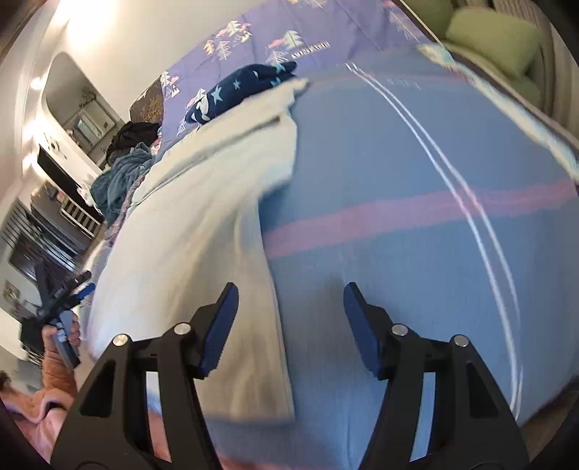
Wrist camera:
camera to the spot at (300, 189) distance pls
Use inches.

7.7 inches

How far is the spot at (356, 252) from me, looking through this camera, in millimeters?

138 millimeters

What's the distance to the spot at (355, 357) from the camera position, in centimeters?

10.1 centimeters

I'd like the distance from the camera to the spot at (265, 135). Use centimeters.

28.0 centimeters

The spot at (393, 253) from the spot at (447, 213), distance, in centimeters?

5.4 centimeters

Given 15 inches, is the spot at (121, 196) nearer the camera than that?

no

